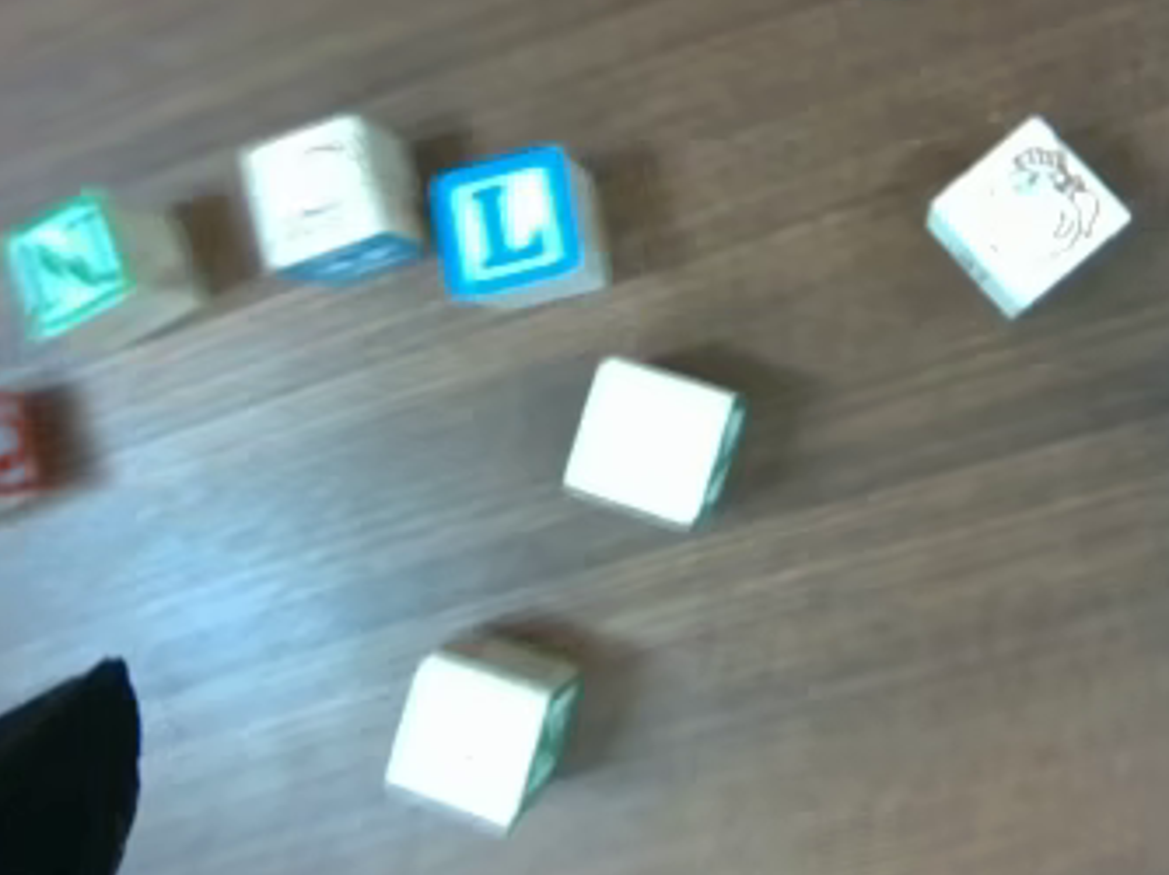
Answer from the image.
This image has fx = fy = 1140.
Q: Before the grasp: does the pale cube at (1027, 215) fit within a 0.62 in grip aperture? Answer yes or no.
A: No
